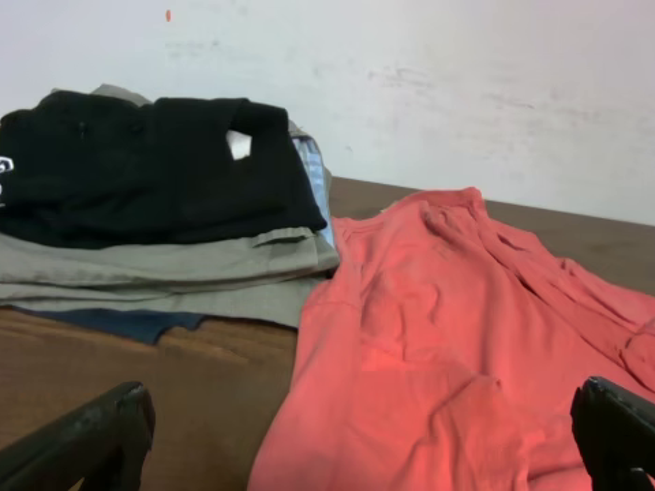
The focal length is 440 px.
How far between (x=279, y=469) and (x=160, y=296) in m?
0.156

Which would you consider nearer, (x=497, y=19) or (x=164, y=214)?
(x=164, y=214)

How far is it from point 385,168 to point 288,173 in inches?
9.78

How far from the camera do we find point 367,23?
51.9 cm

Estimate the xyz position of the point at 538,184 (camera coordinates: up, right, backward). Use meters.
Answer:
(0.087, 0.301, -0.609)

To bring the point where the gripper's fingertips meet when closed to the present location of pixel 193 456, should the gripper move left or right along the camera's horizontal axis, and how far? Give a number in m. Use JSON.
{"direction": "left", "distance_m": 0.082}

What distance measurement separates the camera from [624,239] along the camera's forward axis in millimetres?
578

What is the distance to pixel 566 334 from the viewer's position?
0.381m

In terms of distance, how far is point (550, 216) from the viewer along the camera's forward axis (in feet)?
2.004

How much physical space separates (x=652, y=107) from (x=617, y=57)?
0.089 metres

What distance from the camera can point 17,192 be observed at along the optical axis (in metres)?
0.314

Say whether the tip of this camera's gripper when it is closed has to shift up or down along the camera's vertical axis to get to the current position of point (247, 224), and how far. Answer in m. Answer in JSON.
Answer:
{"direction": "up", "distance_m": 0.050}

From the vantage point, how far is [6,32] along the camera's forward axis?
1.807 feet

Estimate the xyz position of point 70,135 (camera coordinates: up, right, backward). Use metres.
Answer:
(0.083, -0.194, -0.351)

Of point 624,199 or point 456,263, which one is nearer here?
point 456,263

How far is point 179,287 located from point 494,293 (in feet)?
0.916

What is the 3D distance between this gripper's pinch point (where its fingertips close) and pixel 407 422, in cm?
21.2

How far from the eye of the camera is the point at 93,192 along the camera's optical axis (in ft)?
1.050

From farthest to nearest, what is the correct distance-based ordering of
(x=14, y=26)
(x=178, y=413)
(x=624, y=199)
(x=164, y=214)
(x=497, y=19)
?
1. (x=624, y=199)
2. (x=14, y=26)
3. (x=497, y=19)
4. (x=164, y=214)
5. (x=178, y=413)

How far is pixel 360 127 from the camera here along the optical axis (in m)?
0.582

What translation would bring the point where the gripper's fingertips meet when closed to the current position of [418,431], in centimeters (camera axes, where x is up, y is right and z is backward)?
(-8.6, 5.1, -18.5)

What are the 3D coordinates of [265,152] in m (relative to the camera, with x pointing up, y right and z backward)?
(0.085, -0.055, -0.409)

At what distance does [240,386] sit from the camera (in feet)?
0.980

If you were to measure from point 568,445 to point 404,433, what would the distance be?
0.113 m

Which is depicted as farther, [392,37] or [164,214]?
[392,37]

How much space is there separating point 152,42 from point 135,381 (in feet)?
1.391

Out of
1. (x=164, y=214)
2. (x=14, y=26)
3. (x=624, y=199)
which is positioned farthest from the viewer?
(x=624, y=199)
